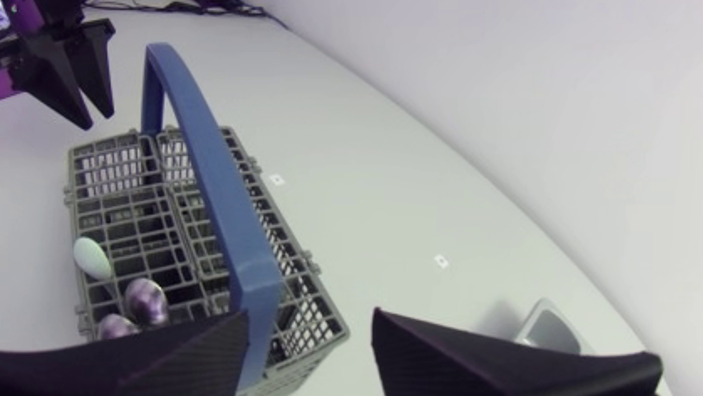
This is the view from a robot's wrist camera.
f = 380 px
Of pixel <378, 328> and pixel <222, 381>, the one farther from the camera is pixel <378, 328>.
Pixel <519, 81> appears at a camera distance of 0.60 m.
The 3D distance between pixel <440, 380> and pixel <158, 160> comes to 0.27 m.
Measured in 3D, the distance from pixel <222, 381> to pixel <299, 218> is 0.36 m.
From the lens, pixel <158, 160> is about 0.27 m away.
